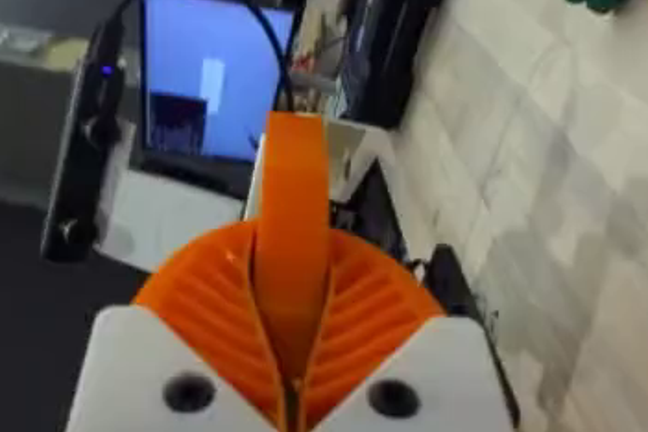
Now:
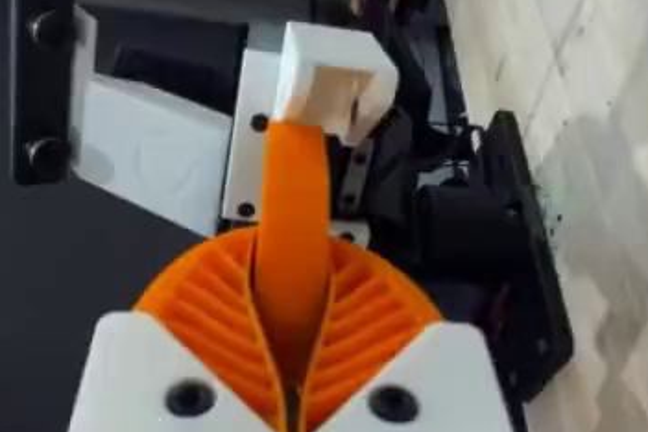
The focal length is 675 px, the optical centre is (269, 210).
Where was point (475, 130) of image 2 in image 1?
[419, 263]
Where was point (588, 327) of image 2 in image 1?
[529, 391]
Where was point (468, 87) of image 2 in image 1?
[409, 239]
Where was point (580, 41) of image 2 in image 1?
[499, 178]
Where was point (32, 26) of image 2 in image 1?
[85, 127]
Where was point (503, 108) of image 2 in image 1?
[441, 243]
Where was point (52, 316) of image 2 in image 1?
out of view
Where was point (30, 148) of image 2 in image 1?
[64, 227]
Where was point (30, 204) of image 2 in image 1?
out of view
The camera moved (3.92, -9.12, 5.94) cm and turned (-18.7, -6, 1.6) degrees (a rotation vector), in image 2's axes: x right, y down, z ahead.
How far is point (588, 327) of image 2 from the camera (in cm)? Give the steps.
Same point in image 1: (529, 391)
Lens distortion: small
Without the rotation = (529, 391) rotated by (18.7, 6, -1.6) degrees = (606, 161)
Disparity in y = 161 - 327 = -166 px
Pixels from centre = 161 - 210 = -49 px
Depth = (focal length × move down - pixels from centre × move ahead) / disparity = (675 × (-9.12) - (-49) × 5.94) / (-166) = (-6156 - (-291.06)) / (-166) = -5864.94 / (-166) = 35.3 cm
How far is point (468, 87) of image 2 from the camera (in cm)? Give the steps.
Same point in image 1: (409, 239)
Lens distortion: small
Without the rotation = (409, 239) rotated by (18.7, 6, -1.6) degrees = (491, 5)
Disparity in y = 5 - 87 = -82 px
Pixels from centre = 5 - 210 = -205 px
Depth = (focal length × move down - pixels from centre × move ahead) / disparity = (675 × (-9.12) - (-205) × 5.94) / (-82) = (-6156 - (-1217.7)) / (-82) = -4938.3 / (-82) = 60.2 cm
